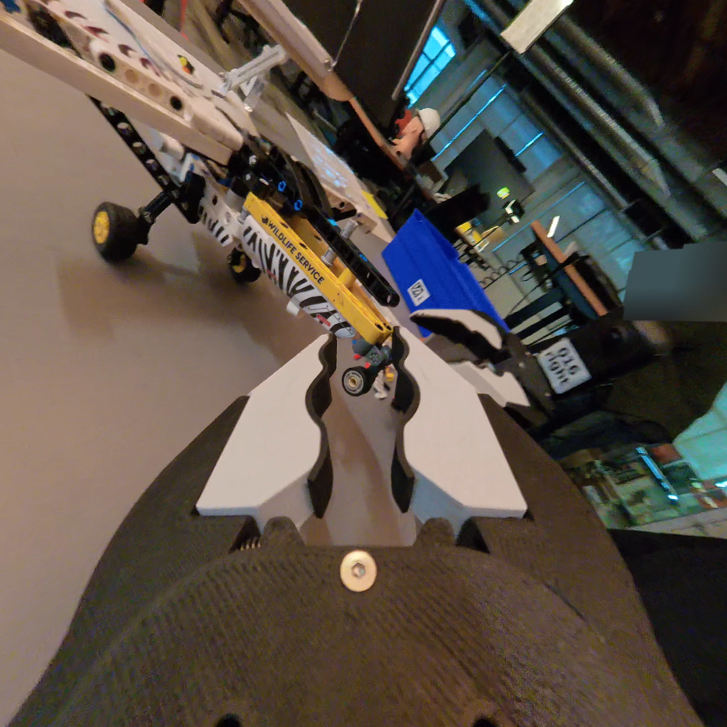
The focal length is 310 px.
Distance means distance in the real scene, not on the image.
[request] How far is pixel (30, 424) away from pixel (481, 7)?
[reply] 755.5 cm
[request] depth from camera for pixel (81, 353)
[reply] 15.1 cm
[request] Find the real distance, not the image one, between pixel (561, 514) and pixel (124, 235).
[reply] 23.7 cm
[request] Length of the straight line joining pixel (81, 353) and pixel (248, 273)?
[reply] 13.5 cm
[request] Let me know whether pixel (243, 56) is farther from the camera than 600 cm. Yes or no?
[reply] no
